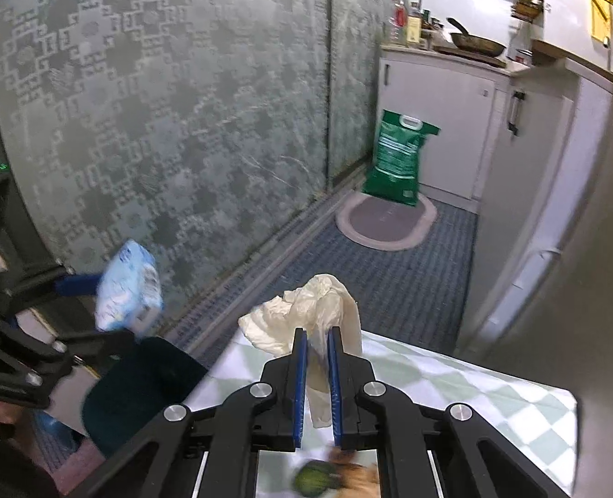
Question: Do you think the point at (114, 351) or the point at (485, 47) is closer to the camera?
Answer: point at (114, 351)

Question: Judge whether the point at (372, 415) lies more than 0.032 m away from the camera.
Answer: Yes.

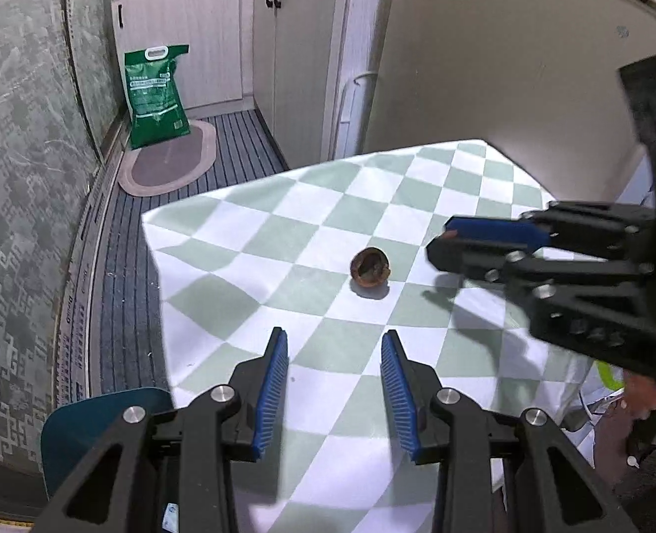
Question: Do you think the point at (445, 191) or the point at (350, 365) is closer to the camera?
Answer: point at (350, 365)

Question: Judge whether the point at (356, 494) lies more than 0.2 m away from the camera.
Answer: No.

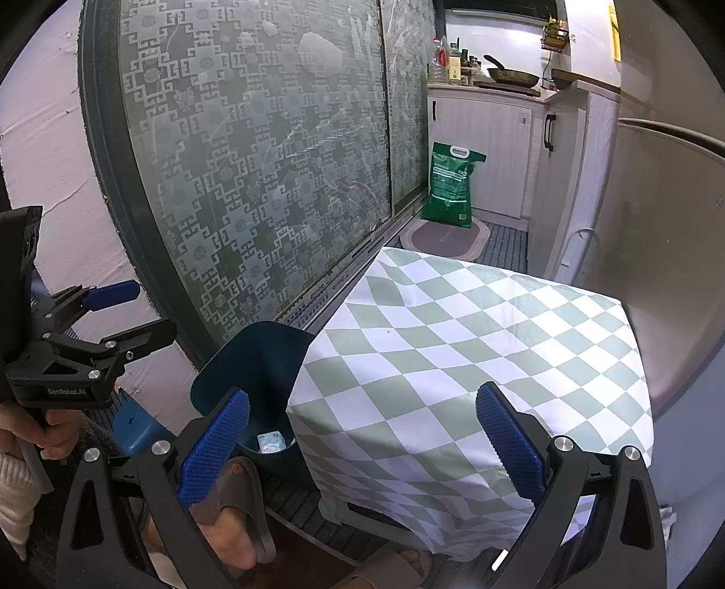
Question: Do you think the point at (340, 428) or the point at (381, 329) is closer to the camera?
Answer: point at (340, 428)

Question: Judge whether the point at (266, 376) lies more than 0.4 m away from the camera.
Answer: Yes.

